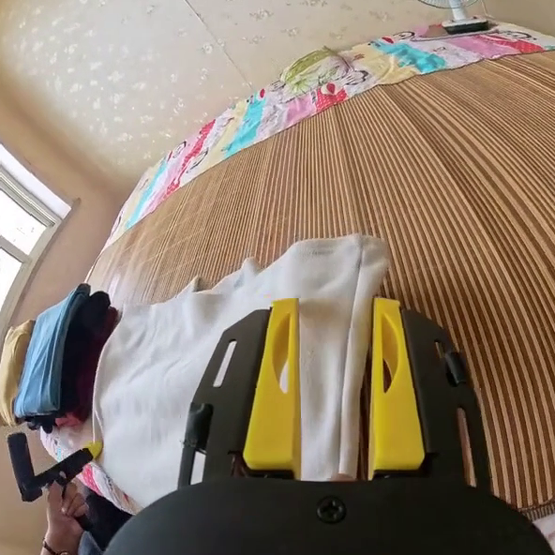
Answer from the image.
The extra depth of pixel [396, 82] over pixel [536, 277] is 41.8 cm.
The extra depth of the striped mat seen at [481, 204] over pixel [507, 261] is 5.3 cm.
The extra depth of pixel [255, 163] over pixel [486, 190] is 43.7 cm.
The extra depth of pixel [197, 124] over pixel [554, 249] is 138.8 cm.
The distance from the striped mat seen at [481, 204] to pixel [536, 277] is 12.1 cm.
